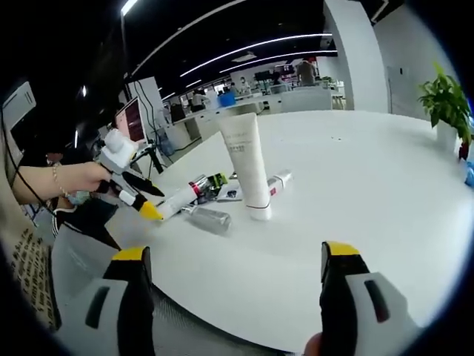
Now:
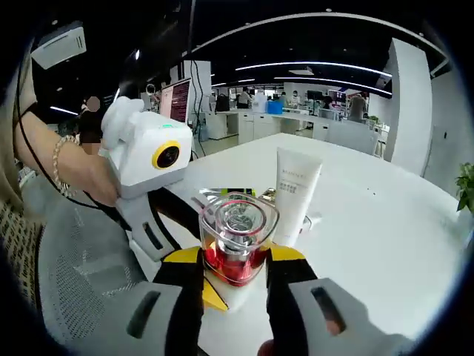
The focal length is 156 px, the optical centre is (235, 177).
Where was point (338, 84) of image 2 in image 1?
[283, 58]
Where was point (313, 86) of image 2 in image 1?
[259, 67]
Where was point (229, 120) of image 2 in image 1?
[188, 127]
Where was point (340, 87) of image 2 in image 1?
[285, 60]
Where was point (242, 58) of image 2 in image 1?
[183, 64]
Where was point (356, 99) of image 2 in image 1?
[302, 65]
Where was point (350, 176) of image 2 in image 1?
[311, 132]
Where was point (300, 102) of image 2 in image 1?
[250, 87]
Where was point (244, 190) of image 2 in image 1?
[214, 176]
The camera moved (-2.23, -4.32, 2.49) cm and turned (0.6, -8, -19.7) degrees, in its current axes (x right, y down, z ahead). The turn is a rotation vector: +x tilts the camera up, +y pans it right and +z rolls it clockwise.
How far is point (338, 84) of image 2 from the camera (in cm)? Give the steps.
In image 1: (283, 58)
Lens distortion: too large to triangulate
Depth by eye ≈ 374.0 cm
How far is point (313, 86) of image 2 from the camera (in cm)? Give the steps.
In image 1: (259, 67)
Lens distortion: too large to triangulate
Depth by eye ≈ 415.3 cm
